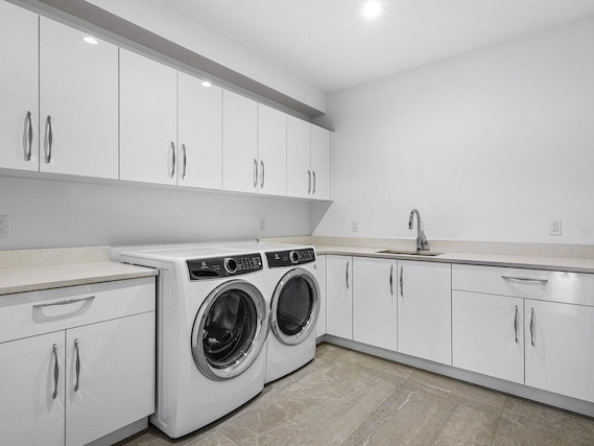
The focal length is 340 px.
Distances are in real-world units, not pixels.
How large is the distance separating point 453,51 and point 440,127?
1.99ft

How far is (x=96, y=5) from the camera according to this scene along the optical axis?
1806mm

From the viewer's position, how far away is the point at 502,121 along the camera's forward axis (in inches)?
106

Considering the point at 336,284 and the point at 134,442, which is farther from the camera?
the point at 336,284

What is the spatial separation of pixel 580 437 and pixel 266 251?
198 cm

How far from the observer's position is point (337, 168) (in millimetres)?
3682

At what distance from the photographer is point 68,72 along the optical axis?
5.49ft

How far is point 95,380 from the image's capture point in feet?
4.99

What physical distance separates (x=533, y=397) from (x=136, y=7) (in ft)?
11.3

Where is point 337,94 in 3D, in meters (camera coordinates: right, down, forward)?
(0.44, -1.39, 3.66)

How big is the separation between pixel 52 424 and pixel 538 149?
3364mm

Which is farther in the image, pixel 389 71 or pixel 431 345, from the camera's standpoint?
pixel 389 71

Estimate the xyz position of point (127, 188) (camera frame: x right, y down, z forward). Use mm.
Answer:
(-1159, -236, 2253)

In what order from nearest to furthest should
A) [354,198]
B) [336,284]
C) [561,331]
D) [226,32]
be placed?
1. [561,331]
2. [226,32]
3. [336,284]
4. [354,198]

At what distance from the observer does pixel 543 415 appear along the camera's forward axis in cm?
204

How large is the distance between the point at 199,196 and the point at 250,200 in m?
0.56

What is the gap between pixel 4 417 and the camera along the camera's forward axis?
4.16ft

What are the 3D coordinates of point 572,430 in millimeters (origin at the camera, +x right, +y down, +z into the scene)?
(1495, 1129, 1893)

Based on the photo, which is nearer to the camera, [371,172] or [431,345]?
[431,345]

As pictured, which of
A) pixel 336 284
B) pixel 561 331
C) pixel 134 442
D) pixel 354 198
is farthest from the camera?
pixel 354 198

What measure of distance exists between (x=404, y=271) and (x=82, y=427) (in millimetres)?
2197

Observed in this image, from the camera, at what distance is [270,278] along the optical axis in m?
2.20

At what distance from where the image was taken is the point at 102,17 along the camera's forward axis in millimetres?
1921
